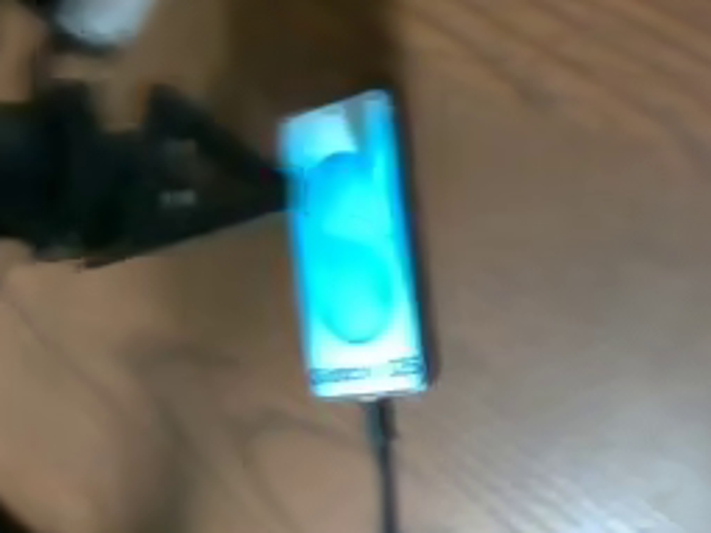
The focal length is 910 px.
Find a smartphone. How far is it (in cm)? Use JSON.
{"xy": [341, 138], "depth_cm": 43.7}
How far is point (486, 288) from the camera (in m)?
0.413
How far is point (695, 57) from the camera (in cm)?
35.2
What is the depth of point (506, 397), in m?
0.414
